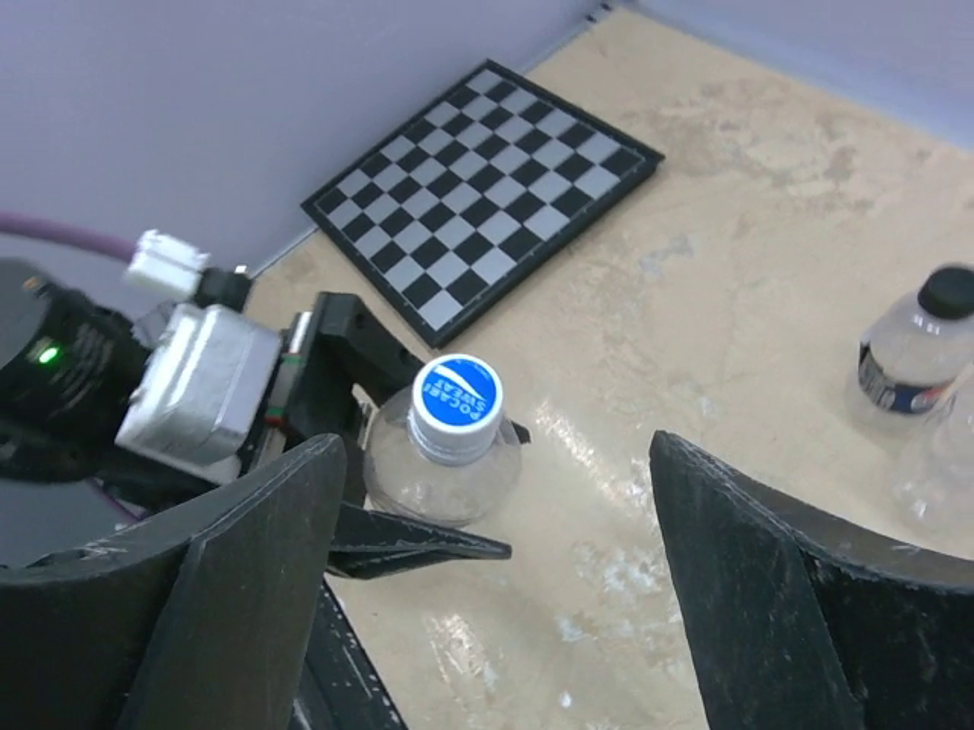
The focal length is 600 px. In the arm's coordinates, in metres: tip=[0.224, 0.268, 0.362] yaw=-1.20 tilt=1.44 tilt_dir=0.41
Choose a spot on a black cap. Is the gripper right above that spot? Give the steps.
Black cap: pixel (945, 297)
Going straight down, the gripper lands at: (632, 640)
Gap right in the image ≈ 0.208 m
Gap up in the image ≈ 0.150 m
Image right, in the arm's axes = (cos(yaw), sin(yaw)) = (cos(-1.20), sin(-1.20)) = (0.362, -0.932)
Image up, in the arm's axes = (-sin(yaw), cos(yaw)) = (0.932, 0.362)
Move = gap right · image right + gap up · image up = 0.208 · (0.362, -0.932) + 0.150 · (0.932, 0.362) = (0.215, -0.140) m
New position = tip + move = (0.224, 0.268) + (0.215, -0.140) = (0.439, 0.128) m
Distance to move = √(0.215² + (-0.140)²) = 0.257 m
Lined up (within 0.02 m)? 0.257 ≥ 0.02, so no
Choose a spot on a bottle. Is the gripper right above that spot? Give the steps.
Bottle: pixel (442, 444)
Going straight down, the gripper lands at: (632, 640)
Gap right in the image ≈ -0.027 m
Gap up in the image ≈ 0.018 m
Image right, in the arm's axes = (cos(yaw), sin(yaw)) = (cos(-1.20), sin(-1.20)) = (0.362, -0.932)
Image up, in the arm's axes = (-sin(yaw), cos(yaw)) = (0.932, 0.362)
Move = gap right · image right + gap up · image up = -0.027 · (0.362, -0.932) + 0.018 · (0.932, 0.362) = (0.007, 0.032) m
New position = tip + move = (0.224, 0.268) + (0.007, 0.032) = (0.231, 0.300) m
Distance to move = √(0.007² + 0.032²) = 0.033 m
Lined up (within 0.02 m)? 0.033 ≥ 0.02, so no
